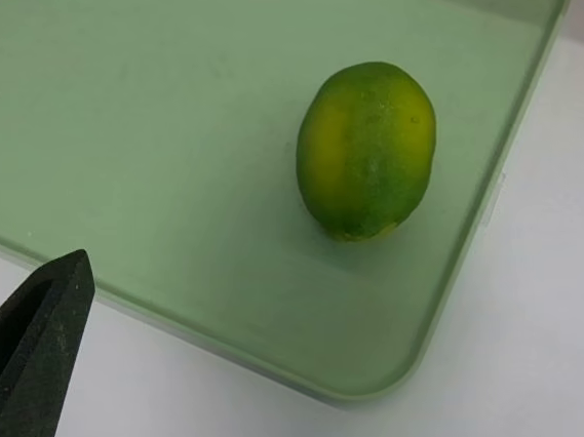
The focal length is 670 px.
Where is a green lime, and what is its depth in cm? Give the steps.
Pixel: (366, 150)
Endpoints: (360, 241), (370, 62)
Size in the image = sqrt((370 - 360)**2 + (241 - 62)**2) = 179 px
Physical size ~ 8.1 cm
Distance = focal length * physical size / size in the image = 670 * 8.1 / 179 = 30.3 cm
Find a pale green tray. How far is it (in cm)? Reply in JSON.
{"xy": [117, 102], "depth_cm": 38.3}
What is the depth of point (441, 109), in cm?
35.1
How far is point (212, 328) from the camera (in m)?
0.34
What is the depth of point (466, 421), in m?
0.31
